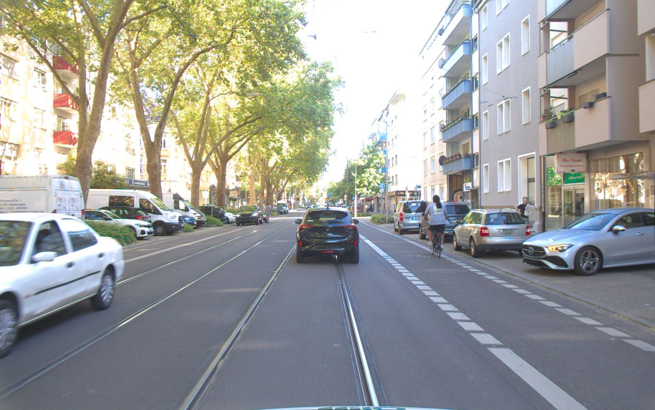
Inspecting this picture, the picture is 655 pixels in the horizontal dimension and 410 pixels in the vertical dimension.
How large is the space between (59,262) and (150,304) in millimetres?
2144

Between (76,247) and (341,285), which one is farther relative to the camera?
(341,285)

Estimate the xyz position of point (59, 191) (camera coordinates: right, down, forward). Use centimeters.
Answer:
(-807, -28, 1625)

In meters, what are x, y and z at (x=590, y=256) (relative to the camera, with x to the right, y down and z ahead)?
(5.85, 1.18, 12.52)

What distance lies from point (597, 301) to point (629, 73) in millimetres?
12058

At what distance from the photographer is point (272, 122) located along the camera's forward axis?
152ft

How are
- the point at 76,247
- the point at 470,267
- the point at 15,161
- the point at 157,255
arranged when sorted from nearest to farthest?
the point at 76,247
the point at 470,267
the point at 157,255
the point at 15,161

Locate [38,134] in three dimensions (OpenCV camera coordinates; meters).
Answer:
(-21.86, -4.75, 40.88)

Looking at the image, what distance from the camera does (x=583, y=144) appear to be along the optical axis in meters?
20.3

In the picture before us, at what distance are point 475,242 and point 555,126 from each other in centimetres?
817

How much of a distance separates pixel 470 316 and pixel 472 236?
33.2 feet

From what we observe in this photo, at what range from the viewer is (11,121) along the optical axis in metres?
37.1

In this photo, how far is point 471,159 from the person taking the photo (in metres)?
40.7

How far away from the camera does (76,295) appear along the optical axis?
7090mm

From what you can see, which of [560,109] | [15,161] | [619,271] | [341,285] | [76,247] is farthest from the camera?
[15,161]

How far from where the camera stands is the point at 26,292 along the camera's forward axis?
592 cm

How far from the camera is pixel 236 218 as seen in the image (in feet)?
168

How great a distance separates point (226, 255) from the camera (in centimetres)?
1730

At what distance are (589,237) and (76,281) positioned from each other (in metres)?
10.7

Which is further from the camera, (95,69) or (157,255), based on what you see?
(95,69)

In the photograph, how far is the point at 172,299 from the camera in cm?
907

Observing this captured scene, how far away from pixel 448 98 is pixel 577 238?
34.7m

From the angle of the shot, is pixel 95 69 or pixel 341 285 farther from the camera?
pixel 95 69
